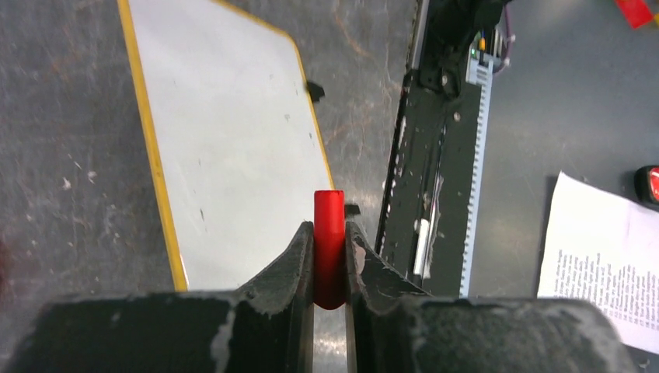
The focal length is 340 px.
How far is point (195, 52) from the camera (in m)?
0.275
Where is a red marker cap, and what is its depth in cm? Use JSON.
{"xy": [329, 225], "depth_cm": 11.7}
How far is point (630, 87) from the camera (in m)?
0.569
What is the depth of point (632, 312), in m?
0.479
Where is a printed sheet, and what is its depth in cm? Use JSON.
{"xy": [606, 260], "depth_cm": 48.7}
